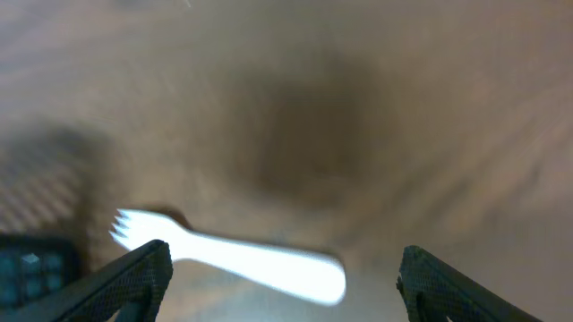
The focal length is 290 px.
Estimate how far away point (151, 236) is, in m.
0.20
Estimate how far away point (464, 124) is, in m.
0.20
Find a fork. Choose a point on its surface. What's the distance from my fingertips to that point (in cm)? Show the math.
Where the fingertips would meet: pixel (283, 266), depth ~ 9.5 cm
Fork: pixel (303, 273), depth ~ 18.3 cm
Ahead = object depth - fingertip depth = 18.3 - 9.5 = 8.8 cm
Right of the fingertips ~ 1.2 cm
Down from the fingertips ~ 3.7 cm
Total distance = sqrt(ahead**2 + right**2 + down**2) = sqrt(8.8**2 + 1.2**2 + 3.7**2) = 9.6 cm
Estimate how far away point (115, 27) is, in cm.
24.0
